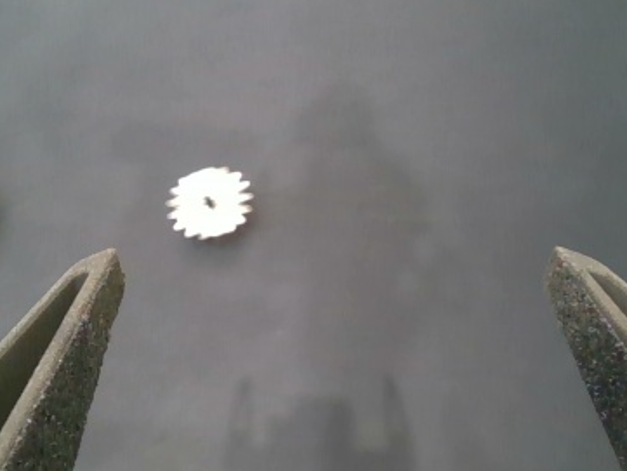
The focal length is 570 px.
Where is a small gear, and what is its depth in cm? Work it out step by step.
Pixel: (211, 207)
Edges: (171, 212), (250, 193)
Span in pixels = sqrt((250 - 171)**2 + (212 - 193)**2) = 81 px
Real span ~ 5.8 cm
Depth = focal length * real span / span in pixels = 570 * 5.8 / 81 = 40.8 cm
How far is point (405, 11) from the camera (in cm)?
44.9
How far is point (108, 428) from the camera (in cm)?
40.5
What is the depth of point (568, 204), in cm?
42.1
